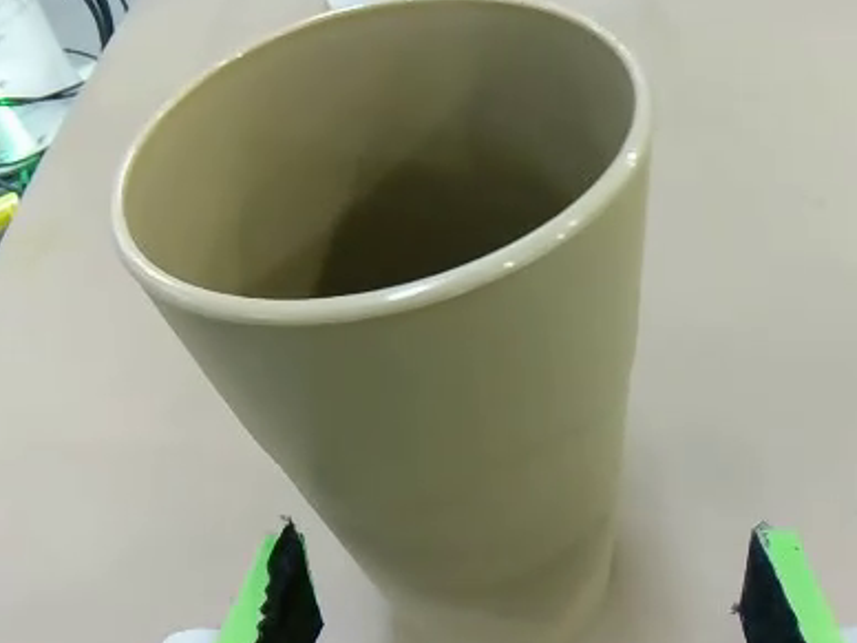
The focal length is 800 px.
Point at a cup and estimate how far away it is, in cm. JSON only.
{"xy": [407, 321], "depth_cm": 9.2}
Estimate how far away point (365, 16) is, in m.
0.148
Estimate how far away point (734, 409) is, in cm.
26.4
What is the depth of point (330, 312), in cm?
9.0
